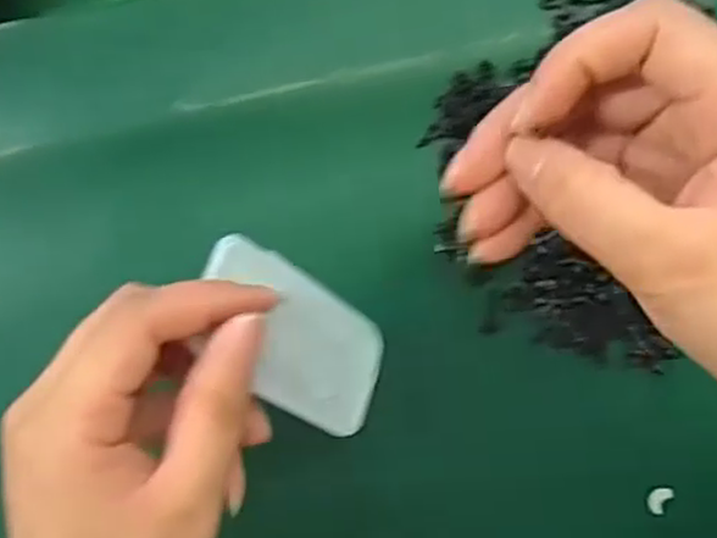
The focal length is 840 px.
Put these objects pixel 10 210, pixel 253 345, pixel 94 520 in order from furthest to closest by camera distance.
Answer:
pixel 10 210, pixel 253 345, pixel 94 520

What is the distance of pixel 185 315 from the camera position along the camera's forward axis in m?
0.23

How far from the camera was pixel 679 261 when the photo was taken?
8.40 inches

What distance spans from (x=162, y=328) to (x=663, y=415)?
215 millimetres

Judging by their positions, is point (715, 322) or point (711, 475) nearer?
point (715, 322)

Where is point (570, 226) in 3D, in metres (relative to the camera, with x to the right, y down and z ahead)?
(0.055, -0.011, 0.223)

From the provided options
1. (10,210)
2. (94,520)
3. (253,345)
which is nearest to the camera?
(94,520)

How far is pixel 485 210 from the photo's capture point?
0.816 ft

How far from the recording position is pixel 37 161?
33.3cm

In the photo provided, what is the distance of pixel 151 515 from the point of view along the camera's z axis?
0.708 feet

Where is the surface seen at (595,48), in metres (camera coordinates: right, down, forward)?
(0.061, -0.057, 0.221)

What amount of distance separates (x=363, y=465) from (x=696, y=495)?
129 mm

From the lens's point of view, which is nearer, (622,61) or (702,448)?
(622,61)

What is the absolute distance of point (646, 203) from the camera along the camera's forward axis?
8.57 inches

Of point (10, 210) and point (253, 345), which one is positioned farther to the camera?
point (10, 210)

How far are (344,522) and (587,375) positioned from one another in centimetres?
11.4

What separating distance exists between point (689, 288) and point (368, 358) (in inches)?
4.32

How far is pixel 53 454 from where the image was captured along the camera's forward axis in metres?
0.21

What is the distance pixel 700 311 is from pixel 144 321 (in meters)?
0.14

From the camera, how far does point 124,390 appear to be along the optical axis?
8.55 inches

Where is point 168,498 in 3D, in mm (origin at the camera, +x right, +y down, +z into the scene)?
(-51, 61, 220)

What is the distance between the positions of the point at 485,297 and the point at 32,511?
0.640 ft

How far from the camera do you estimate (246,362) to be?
0.785ft
